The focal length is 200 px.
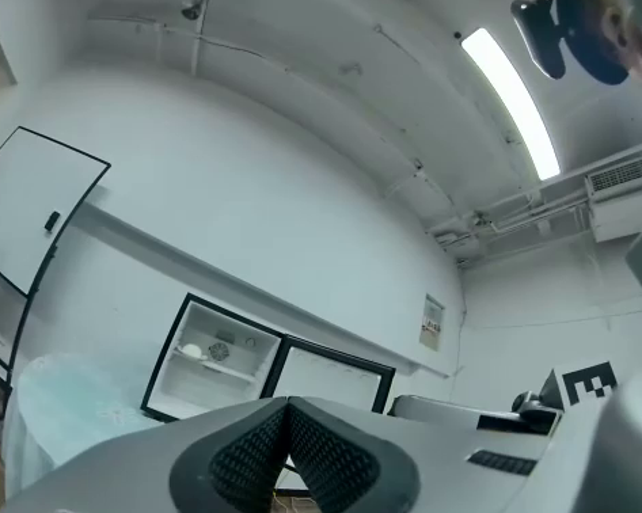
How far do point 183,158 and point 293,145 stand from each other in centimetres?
95.2

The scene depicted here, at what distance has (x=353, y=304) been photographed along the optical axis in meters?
1.59

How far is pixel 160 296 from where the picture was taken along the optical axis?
1.03m

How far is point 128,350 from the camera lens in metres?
0.82

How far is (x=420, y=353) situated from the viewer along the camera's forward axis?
1870 millimetres

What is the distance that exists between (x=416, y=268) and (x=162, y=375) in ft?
7.62

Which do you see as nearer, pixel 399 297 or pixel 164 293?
pixel 164 293

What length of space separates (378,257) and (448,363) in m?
1.63

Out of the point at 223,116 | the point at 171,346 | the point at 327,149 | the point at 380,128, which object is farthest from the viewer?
the point at 327,149

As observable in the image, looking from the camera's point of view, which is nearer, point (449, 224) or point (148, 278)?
point (148, 278)

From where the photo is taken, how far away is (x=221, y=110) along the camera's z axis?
153.8cm

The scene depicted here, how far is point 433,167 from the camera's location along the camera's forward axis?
6.865 feet

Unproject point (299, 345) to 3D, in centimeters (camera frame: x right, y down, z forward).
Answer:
(-7.5, 32.3, 69.5)

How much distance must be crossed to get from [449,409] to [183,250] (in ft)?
4.37

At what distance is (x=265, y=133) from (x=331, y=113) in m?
0.65

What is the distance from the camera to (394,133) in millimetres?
1856

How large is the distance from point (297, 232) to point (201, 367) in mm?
1090

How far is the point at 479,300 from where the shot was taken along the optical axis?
242.4cm

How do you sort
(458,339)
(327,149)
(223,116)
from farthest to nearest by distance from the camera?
(458,339)
(327,149)
(223,116)

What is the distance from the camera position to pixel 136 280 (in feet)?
3.22

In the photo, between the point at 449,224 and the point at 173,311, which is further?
the point at 449,224

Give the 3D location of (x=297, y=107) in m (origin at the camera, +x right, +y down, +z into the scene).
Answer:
(-0.185, -1.441, 1.802)

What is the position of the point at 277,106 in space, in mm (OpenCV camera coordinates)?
(-382, -1493, 1815)
